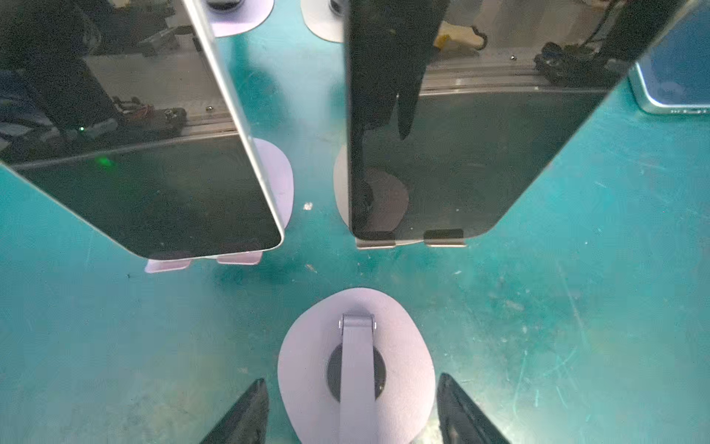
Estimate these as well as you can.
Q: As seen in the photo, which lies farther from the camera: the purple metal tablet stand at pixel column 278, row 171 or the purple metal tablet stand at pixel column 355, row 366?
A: purple metal tablet stand at pixel column 278, row 171
